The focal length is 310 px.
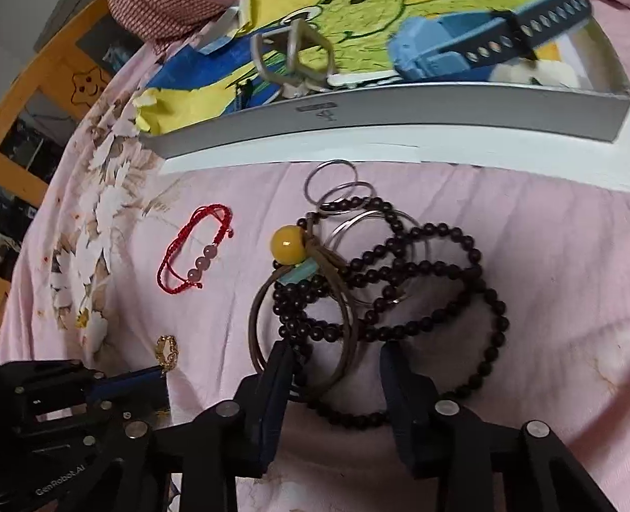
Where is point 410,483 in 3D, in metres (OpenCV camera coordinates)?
(0.034, 0.083, 0.087)

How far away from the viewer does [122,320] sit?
7.57 inches

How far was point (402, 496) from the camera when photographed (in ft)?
0.284

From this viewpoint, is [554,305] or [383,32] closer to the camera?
[554,305]

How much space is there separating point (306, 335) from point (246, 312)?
37mm

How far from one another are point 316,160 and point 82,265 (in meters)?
0.269

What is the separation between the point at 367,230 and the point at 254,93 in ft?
0.548

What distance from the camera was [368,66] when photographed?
0.181m

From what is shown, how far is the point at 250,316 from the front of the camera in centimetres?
14.4

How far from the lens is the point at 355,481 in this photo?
96mm

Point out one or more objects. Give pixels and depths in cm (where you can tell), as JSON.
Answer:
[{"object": "tangled beads", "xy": [392, 283], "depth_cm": 12.2}, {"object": "key rings", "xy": [334, 187]}]

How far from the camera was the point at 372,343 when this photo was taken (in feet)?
0.386

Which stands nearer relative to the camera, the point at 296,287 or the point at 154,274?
the point at 296,287

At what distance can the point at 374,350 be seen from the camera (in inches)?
4.58

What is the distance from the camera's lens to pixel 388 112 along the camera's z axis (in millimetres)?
144

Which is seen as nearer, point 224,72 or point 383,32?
point 383,32

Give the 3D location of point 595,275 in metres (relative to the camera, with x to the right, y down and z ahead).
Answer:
(0.109, 0.006, 0.084)

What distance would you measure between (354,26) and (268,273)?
0.219 meters
